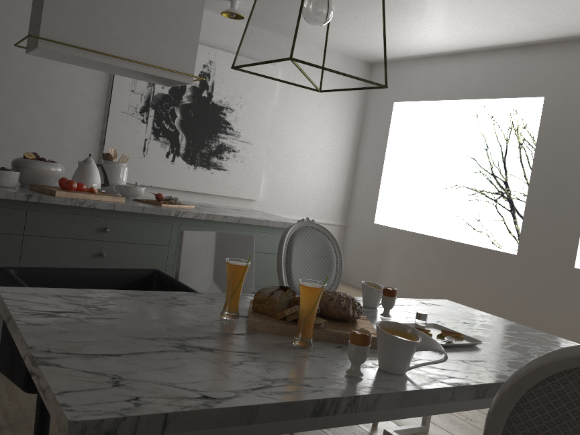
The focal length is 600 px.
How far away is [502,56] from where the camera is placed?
4.98m

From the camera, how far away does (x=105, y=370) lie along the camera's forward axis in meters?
1.13

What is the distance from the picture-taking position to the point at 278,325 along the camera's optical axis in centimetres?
158

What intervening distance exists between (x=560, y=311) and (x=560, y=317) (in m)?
0.04

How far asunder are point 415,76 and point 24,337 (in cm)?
519

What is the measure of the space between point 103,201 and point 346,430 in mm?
1725

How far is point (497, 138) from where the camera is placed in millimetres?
5445

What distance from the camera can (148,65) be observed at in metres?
3.48

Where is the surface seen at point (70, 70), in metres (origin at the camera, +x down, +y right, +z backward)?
(-1.18, -1.77, -4.80)

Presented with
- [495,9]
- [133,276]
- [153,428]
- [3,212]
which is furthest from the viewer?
[495,9]

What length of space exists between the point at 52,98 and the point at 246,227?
85.5 inches

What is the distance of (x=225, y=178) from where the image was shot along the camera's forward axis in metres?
5.62

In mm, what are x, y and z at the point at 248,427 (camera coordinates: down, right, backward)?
(378, -75, -1076)

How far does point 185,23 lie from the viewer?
3.62 meters

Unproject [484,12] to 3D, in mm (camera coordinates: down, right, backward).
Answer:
(-1447, 1372, -4155)

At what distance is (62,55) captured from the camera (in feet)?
11.9

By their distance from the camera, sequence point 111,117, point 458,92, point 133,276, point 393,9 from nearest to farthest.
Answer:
point 133,276 → point 393,9 → point 111,117 → point 458,92

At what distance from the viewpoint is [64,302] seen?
1.57 m

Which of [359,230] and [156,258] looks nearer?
[156,258]

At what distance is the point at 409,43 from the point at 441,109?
1.00 metres

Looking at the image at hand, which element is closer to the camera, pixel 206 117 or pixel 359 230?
pixel 206 117

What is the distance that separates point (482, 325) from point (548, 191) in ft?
9.05

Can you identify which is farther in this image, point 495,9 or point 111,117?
point 111,117
